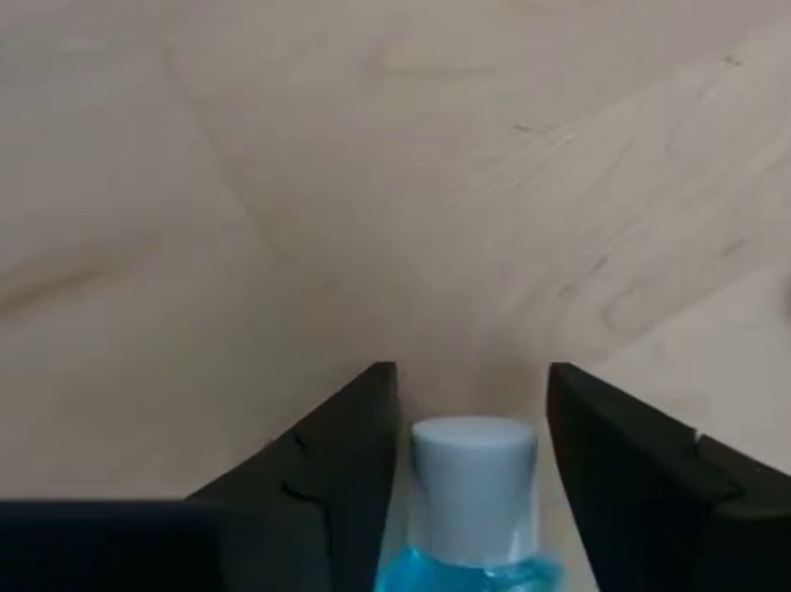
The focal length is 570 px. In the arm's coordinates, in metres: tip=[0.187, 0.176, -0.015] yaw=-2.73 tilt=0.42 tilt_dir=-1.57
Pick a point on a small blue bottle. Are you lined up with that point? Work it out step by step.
Small blue bottle: pixel (464, 493)
Where the gripper would land: (469, 384)
Offset right in the image ≈ -0.007 m
Offset up in the image ≈ -0.012 m
Image right, in the arm's axes = (cos(yaw), sin(yaw)) = (cos(-2.73), sin(-2.73)) = (-0.916, -0.400)
Image up, in the arm's axes = (-sin(yaw), cos(yaw)) = (0.400, -0.916)
Move = offset right * image right + offset up * image up = -0.007 * (-0.916, -0.400) + (-0.012) * (0.400, -0.916) = (0.002, 0.014) m
Goal = tip + move = (0.187, 0.176) + (0.002, 0.014) = (0.189, 0.190) m
Length of the move = sqrt(0.002^2 + 0.014^2) = 0.014 m
Lined up (within 0.02 m)? 0.014 < 0.02, so yes
